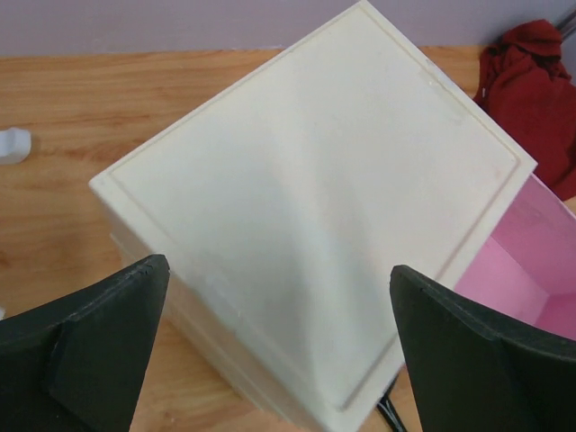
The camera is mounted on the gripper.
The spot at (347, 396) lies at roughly 6.9 in from the camera.
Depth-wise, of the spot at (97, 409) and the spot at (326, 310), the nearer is the spot at (97, 409).
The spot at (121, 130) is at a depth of 17.6 in.
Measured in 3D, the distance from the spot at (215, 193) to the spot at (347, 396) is 4.5 in.
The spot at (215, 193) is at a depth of 7.7 in.
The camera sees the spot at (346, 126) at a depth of 9.3 in.
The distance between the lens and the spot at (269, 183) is 8.1 in.
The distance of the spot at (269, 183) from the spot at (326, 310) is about 2.8 in.
